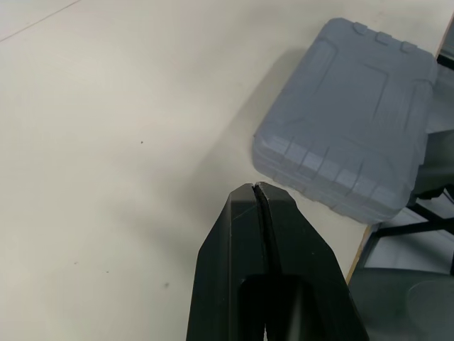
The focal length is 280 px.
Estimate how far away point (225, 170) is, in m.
0.227
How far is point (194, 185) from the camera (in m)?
0.220
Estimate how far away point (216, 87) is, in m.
0.267
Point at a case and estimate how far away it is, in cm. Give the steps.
Pixel: (347, 142)
Edge pixels: (285, 84), (424, 153)
Size in pixels = sqrt((424 - 285)**2 + (153 - 84)**2) = 155 px
Actual size ~ 11.9 cm
Distance = focal length * actual size / size in pixels = 280 * 11.9 / 155 = 21.5 cm
